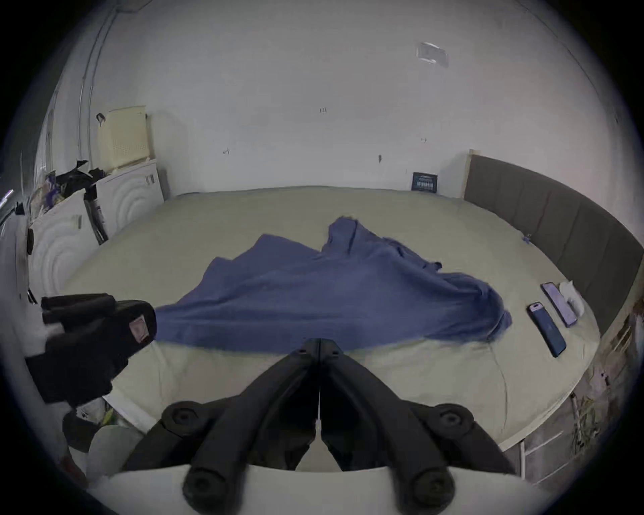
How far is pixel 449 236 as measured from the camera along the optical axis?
1.672 ft

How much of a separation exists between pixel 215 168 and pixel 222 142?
0.606 ft

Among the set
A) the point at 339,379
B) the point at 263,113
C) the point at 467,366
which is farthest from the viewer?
the point at 263,113

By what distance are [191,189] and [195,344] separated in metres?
1.401

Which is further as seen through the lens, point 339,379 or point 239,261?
point 239,261

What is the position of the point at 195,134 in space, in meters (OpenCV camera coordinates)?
(-0.885, -0.860, 0.950)

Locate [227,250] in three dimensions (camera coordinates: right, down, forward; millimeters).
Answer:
(-246, -19, 457)

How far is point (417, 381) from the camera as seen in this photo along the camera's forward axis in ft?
0.640

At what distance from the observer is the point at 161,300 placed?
29.9 centimetres

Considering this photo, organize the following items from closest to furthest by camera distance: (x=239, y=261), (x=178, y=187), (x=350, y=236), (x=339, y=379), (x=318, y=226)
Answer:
(x=339, y=379) < (x=239, y=261) < (x=350, y=236) < (x=318, y=226) < (x=178, y=187)

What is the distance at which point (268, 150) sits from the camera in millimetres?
1015

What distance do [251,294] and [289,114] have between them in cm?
106.5

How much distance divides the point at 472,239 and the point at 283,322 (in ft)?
1.999

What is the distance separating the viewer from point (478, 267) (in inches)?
14.89

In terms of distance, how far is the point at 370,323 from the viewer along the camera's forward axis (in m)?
0.267

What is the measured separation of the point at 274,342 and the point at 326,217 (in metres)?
0.470

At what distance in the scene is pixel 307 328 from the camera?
0.863 ft

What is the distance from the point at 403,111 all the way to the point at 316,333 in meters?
1.204

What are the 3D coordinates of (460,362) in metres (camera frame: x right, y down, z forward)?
(0.202, 0.154, 0.203)

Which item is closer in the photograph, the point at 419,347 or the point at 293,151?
the point at 419,347

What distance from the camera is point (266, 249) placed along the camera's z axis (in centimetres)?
43.7

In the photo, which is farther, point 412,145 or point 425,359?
point 412,145

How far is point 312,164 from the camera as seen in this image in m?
1.049
